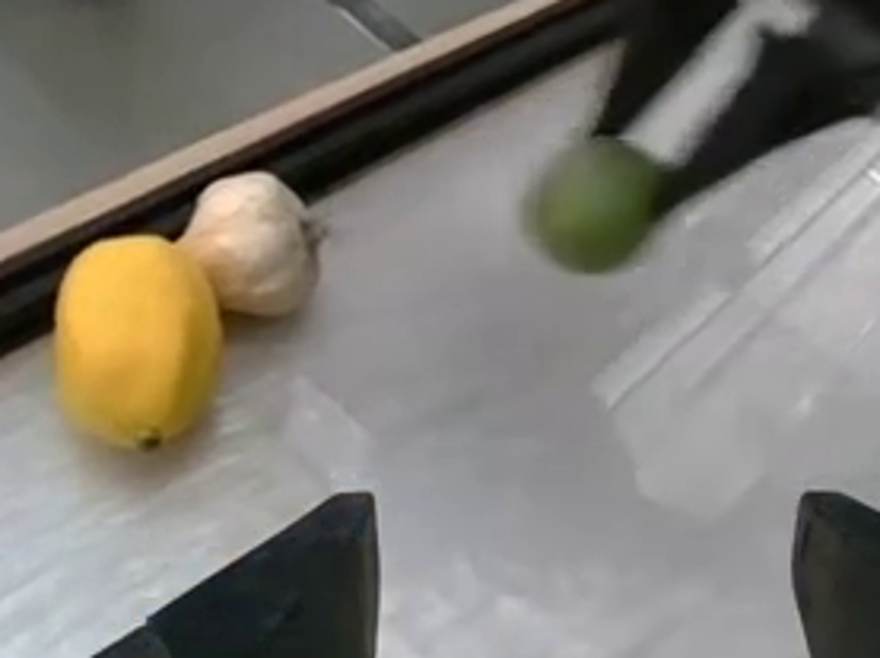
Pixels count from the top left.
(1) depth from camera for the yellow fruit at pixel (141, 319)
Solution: around 0.292 m
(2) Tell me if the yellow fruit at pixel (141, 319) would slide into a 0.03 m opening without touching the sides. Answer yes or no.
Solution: no
